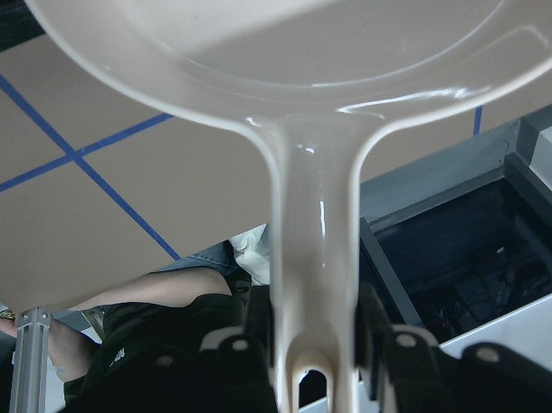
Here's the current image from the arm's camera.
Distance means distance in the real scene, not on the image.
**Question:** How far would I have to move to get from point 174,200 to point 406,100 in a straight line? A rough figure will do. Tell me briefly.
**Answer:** distance from point 174,200 to point 406,100 is roughly 42 centimeters

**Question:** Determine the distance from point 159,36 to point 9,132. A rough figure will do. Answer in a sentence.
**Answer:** The actual distance between point 159,36 and point 9,132 is close to 31 centimeters.

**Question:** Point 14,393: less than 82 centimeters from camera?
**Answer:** yes

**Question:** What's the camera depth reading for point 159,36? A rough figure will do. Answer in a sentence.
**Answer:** Relative to the camera, point 159,36 sits at a depth of 18 centimeters.

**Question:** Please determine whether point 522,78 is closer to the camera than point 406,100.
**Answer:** yes

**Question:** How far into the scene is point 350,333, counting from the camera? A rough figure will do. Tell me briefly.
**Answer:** The camera is separated from point 350,333 by 14 centimeters.

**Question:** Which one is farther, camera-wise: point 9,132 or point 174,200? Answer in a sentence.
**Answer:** In terms of distance to the camera, between point 9,132 and point 174,200 the larger belongs to point 174,200.

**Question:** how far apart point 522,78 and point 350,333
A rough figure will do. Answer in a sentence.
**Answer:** Measured point to point, point 522,78 and point 350,333 are 10 centimeters apart.

